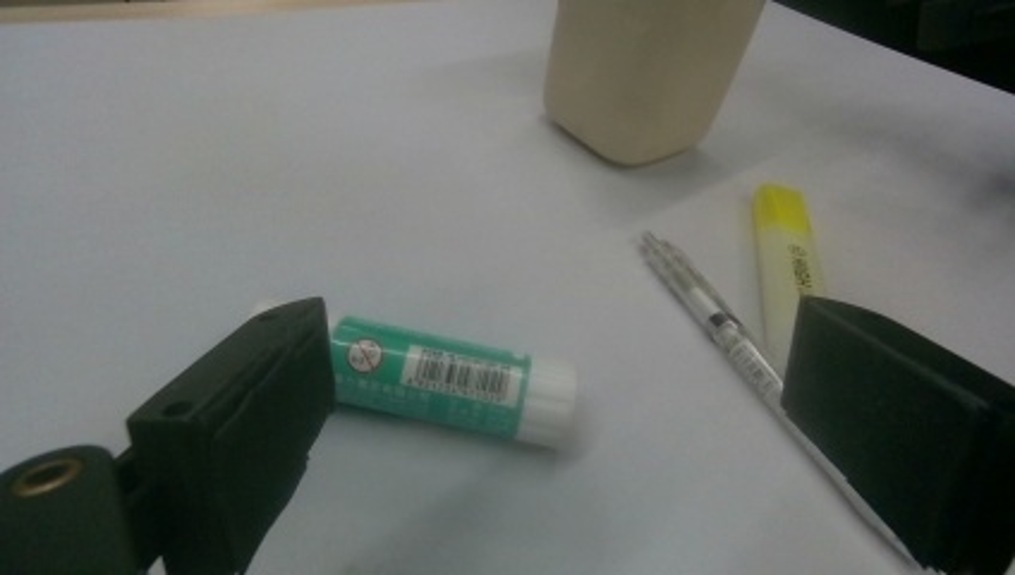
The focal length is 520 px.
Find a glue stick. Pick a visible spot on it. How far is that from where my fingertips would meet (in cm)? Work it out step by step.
Where the fingertips would meet: at (552, 322), depth ≈ 11.4 cm
Glue stick: at (448, 382), depth ≈ 14.4 cm
Ahead = object depth - fingertip depth = 14.4 - 11.4 = 3.0 cm
Right of the fingertips ≈ -2.6 cm
Down from the fingertips ≈ 1.9 cm
Distance = √(ahead² + right² + down²) = √(3.0² + (-2.6)² + 1.9²) = 4.4 cm
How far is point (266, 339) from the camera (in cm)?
7.6
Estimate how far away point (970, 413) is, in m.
0.06
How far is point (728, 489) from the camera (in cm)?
15.9
